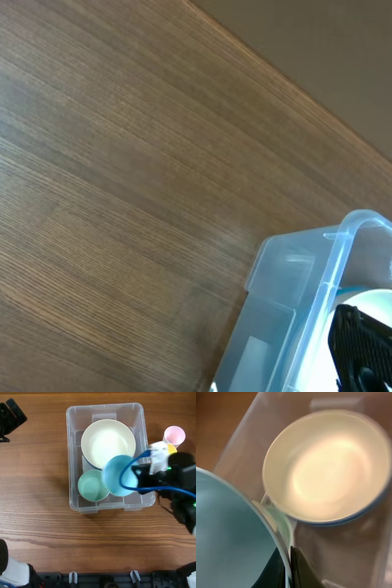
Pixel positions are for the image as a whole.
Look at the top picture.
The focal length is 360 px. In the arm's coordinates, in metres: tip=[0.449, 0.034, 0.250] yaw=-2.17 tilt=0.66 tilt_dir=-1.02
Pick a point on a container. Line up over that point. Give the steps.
Container: pixel (305, 284)
Spot straight below the gripper: (78, 267)
Offset right in the image ≈ 0.175 m
Offset up in the image ≈ -0.010 m
Image right, in the arm's axes = (cos(yaw), sin(yaw)) = (cos(-2.17), sin(-2.17)) = (-0.564, -0.826)
Image up, in the arm's axes = (-sin(yaw), cos(yaw)) = (0.826, -0.564)
Move = offset right × image right + offset up × image up = 0.175 × (-0.564, -0.826) + (-0.010) × (0.826, -0.564) = (-0.107, -0.139) m
Goal = tip + move = (0.449, 0.034) + (-0.107, -0.139) = (0.342, -0.105) m
Length of the move = √((-0.107)² + (-0.139)²) = 0.175 m
Lined up to begin with (within 0.02 m)? 0.175 ≥ 0.02, so no
